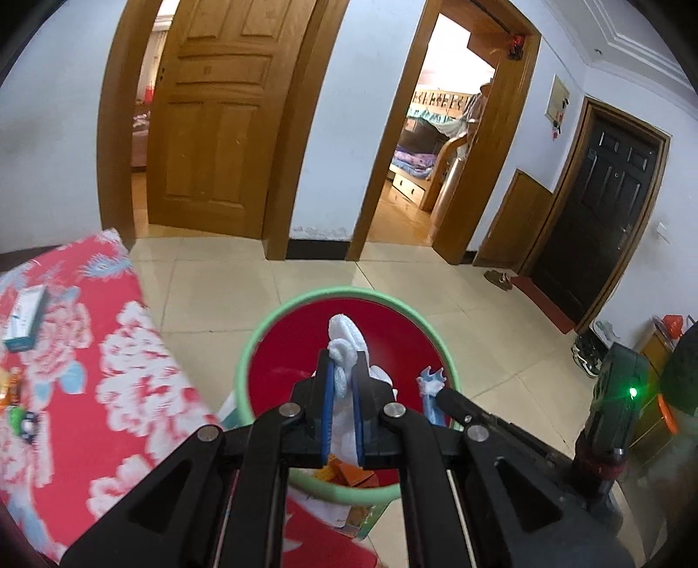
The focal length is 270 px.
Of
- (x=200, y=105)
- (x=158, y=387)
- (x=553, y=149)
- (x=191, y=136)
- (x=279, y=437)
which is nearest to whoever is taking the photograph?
(x=279, y=437)

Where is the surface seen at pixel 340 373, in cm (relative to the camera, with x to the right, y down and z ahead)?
(-0.2, 3.7, 11.5)

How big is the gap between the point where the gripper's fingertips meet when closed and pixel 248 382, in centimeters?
14.4

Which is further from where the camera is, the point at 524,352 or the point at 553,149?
the point at 553,149

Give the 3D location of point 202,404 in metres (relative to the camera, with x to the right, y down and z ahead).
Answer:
(-0.112, 0.090, 0.173)

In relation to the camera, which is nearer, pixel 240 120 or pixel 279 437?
pixel 279 437

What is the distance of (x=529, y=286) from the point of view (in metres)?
2.13

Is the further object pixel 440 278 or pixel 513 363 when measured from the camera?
pixel 440 278

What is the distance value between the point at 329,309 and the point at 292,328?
0.05 m

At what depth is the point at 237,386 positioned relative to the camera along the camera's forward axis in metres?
0.22

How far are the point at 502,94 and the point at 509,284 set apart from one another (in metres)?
1.48

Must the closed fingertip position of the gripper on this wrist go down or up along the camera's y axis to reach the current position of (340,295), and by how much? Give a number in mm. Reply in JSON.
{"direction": "up", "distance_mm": 26}

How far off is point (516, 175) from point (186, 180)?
7.296 ft

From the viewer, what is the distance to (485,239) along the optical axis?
1934 mm

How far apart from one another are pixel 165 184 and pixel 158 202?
0.422 feet

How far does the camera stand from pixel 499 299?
1722 millimetres

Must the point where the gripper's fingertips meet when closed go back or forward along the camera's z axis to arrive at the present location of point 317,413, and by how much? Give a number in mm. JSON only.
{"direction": "back", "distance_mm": 50}

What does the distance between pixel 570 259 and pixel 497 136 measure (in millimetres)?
1358

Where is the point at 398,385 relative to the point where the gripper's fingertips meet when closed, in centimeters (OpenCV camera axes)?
(7.8, 10.7, 24.2)

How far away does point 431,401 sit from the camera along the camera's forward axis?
0.649 ft

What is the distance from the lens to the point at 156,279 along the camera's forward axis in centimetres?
101.1

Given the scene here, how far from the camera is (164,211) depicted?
129.5cm

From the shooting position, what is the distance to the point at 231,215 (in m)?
1.38

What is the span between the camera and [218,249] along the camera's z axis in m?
1.32

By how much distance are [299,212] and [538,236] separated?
220.5 cm

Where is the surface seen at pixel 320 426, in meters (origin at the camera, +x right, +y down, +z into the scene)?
(-0.008, 0.043, 0.075)

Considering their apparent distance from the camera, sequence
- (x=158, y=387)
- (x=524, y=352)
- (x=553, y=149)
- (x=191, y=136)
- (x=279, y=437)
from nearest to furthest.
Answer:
(x=279, y=437), (x=158, y=387), (x=191, y=136), (x=524, y=352), (x=553, y=149)
